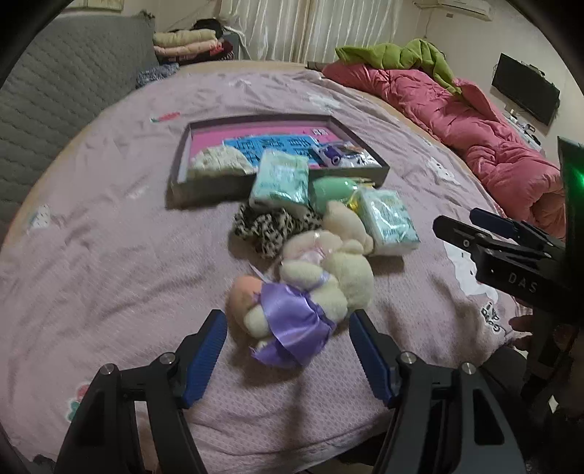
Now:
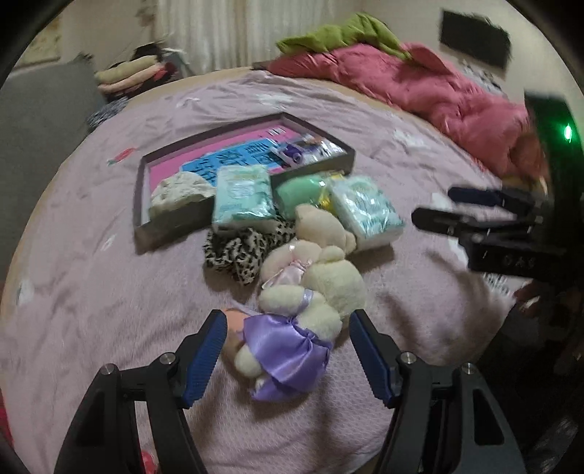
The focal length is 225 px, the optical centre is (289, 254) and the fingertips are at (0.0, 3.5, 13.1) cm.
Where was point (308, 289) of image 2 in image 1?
[326, 271]
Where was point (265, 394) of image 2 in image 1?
[265, 356]
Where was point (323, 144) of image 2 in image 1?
[362, 153]
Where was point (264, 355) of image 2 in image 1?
[274, 318]
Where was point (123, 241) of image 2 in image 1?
[154, 194]
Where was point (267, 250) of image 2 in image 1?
[292, 233]
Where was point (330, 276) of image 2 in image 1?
[348, 265]
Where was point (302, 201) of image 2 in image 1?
[334, 198]
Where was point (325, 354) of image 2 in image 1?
[327, 333]
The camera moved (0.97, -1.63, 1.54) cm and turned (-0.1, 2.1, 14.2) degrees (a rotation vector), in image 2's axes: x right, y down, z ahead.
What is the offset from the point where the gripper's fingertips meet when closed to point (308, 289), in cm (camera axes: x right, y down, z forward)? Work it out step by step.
Same point in image 1: (326, 271)
Lens distortion: small
With the camera's turn undone = (326, 271) rotated by (0.1, -2.1, -14.2) degrees = (321, 262)
Shift in y = 262 − 289 = -27 px
Pixels from centre = 262 − 254 = 8 px
Depth = (focal length × move down − pixels from centre × move ahead) ÷ shift = (225 × (-1.63) − 8 × 1.54) ÷ (-27) = (-366.75 − 12.32) ÷ (-27) = -379.07 ÷ (-27) = 14.0 cm
Right of the camera = (x − centre x) × depth ÷ focal length = (308 − 289) × 14.0 ÷ 225 = 1.2 cm
Down from the camera = (y − centre y) × depth ÷ focal length = (289 − 254) × 14.0 ÷ 225 = 2.2 cm
Offset = (right, down, depth) − fingertips = (1.2, 2.2, 14.0) − (0.0, 3.5, 13.1) = (1.2, -1.3, 0.9) cm
If I closed now, would that point be between the fingertips? maybe
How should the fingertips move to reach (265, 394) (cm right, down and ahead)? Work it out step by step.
Same point in image 1: (265, 356)
Lens distortion: too large to triangulate
Estimated depth ≈ 11.1 cm
Right of the camera ≈ -1.4 cm
Down from the camera ≈ 8.1 cm
Offset = (right, down, depth) − fingertips = (-1.4, 8.1, 11.1) − (0.0, 3.5, 13.1) = (-1.4, 4.6, -2.0) cm
If I closed now, would that point be between the fingertips? no
